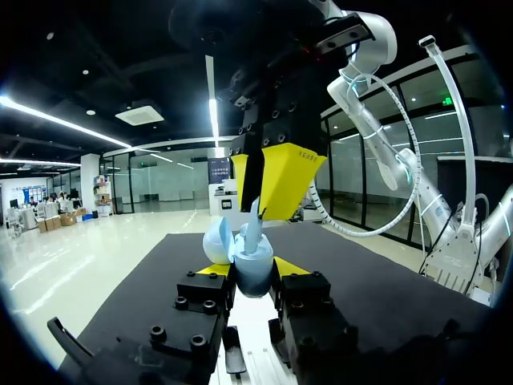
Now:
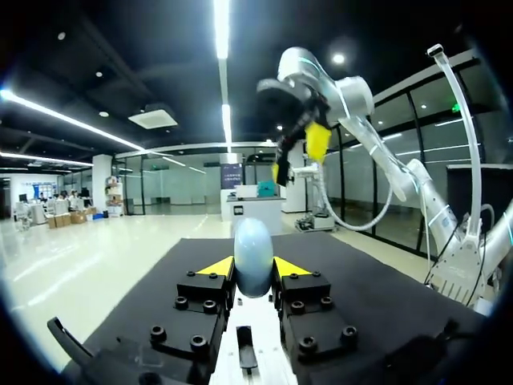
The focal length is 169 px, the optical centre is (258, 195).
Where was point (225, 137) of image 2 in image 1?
[212, 131]
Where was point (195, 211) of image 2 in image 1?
[184, 207]
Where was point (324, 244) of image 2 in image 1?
[316, 236]
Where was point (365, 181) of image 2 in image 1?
[354, 173]
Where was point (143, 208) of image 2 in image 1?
[132, 206]
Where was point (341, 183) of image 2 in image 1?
[330, 175]
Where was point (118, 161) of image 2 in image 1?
[106, 160]
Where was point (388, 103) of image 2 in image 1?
[376, 95]
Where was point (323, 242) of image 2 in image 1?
[315, 234]
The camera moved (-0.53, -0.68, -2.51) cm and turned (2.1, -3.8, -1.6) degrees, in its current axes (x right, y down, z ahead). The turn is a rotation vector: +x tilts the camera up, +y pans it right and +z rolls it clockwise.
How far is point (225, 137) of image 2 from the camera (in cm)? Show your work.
Same point in image 1: (212, 131)
Lens distortion: small
Corrected for the turn = (212, 131) rotated by (-2.1, 3.8, 1.6) degrees = (226, 138)
Shift in x = 226 - 225 = 1 px, too small to triangulate
Depth by eye ≈ 474.3 cm
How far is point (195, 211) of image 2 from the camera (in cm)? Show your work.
Same point in image 1: (184, 207)
Lens distortion: too large to triangulate
Depth by eye ≈ 480.5 cm
